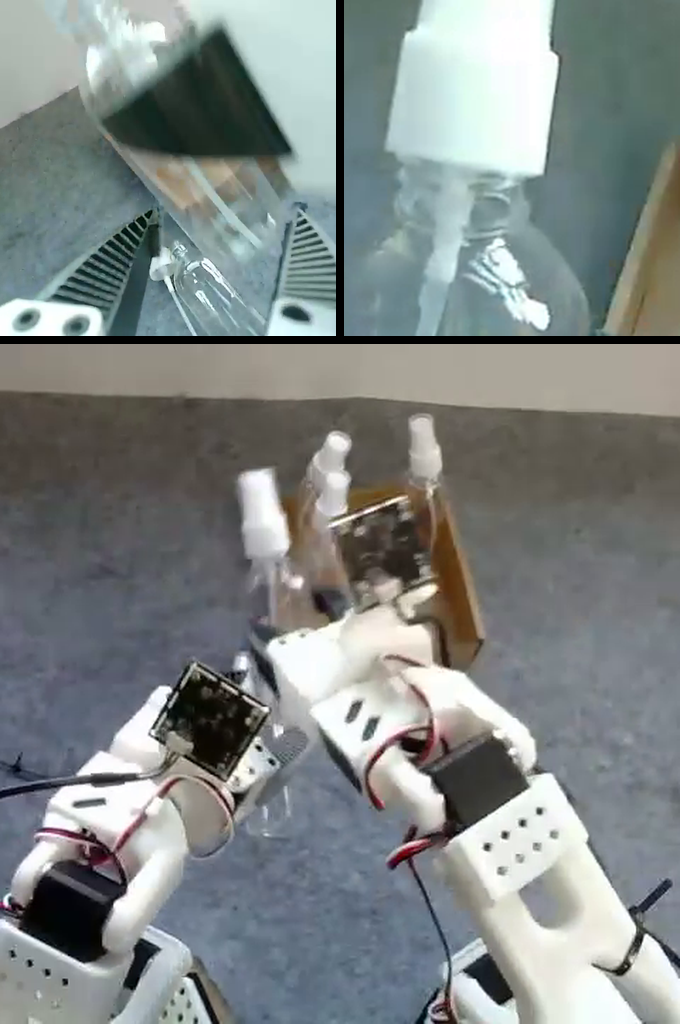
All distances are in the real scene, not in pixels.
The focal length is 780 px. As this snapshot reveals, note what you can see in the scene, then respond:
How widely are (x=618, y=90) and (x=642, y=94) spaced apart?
0.50 inches

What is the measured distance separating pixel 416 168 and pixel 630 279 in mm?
192

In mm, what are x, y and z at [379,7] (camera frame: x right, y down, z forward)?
(-81, -98, 479)

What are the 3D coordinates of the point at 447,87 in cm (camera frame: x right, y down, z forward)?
(-0.9, -1.1, 10.9)

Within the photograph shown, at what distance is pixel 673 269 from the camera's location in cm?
34.2

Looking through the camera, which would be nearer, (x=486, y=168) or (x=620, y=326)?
(x=486, y=168)

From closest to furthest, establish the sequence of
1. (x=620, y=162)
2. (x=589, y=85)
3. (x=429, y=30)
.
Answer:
1. (x=429, y=30)
2. (x=620, y=162)
3. (x=589, y=85)

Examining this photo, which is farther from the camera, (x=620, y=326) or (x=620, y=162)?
(x=620, y=162)

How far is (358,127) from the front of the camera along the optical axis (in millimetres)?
414

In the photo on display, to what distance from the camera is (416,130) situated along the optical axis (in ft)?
0.37

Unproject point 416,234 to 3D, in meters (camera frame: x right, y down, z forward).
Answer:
(-0.014, 0.010, 0.116)

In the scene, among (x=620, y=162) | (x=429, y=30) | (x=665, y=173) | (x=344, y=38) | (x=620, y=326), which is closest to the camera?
(x=429, y=30)

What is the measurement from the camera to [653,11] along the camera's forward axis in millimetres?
459

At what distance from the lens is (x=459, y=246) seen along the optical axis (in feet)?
0.38

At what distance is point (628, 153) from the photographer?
0.39 metres

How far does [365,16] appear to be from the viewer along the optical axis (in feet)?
1.56

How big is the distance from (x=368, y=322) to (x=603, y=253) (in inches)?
9.45

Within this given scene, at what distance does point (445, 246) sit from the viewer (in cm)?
11.5

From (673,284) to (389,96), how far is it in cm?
18.7

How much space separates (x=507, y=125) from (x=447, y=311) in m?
0.03

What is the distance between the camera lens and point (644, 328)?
32.3cm
